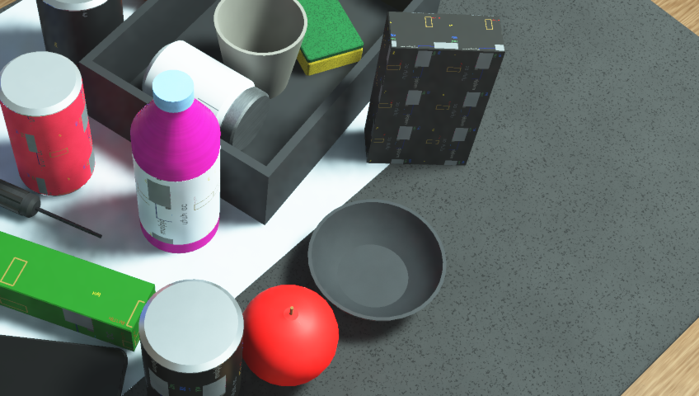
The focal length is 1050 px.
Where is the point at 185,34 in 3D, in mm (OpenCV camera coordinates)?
(-162, -161, 1028)

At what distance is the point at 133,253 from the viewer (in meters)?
0.892

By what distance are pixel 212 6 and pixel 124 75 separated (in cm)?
13.3

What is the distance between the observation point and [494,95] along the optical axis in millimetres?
1033

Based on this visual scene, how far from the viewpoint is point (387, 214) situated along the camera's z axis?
2.996 feet

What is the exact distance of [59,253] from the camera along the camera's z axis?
2.764 feet

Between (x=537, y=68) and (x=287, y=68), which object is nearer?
(x=287, y=68)

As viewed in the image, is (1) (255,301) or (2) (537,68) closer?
(1) (255,301)

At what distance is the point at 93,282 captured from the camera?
83.2 cm

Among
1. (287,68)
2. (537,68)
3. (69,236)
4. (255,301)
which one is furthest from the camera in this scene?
(537,68)

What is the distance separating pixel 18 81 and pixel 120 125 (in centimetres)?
13.2

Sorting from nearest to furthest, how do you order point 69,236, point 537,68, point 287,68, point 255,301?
1. point 255,301
2. point 69,236
3. point 287,68
4. point 537,68

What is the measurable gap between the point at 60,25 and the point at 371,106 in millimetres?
282

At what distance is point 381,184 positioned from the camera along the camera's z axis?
0.960 meters

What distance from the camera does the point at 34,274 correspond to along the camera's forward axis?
830 mm

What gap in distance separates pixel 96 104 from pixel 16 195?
11.3 centimetres

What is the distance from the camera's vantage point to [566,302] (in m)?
0.913

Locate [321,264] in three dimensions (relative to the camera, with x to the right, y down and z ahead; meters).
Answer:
(-0.023, 0.056, 0.889)

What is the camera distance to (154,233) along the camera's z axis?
2.882ft

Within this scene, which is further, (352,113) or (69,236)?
(352,113)

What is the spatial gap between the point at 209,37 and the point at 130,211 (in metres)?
0.212

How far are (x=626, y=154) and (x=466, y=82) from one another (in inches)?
8.73

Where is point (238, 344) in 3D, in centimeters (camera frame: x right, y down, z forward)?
(-7.8, 10.4, 74.1)
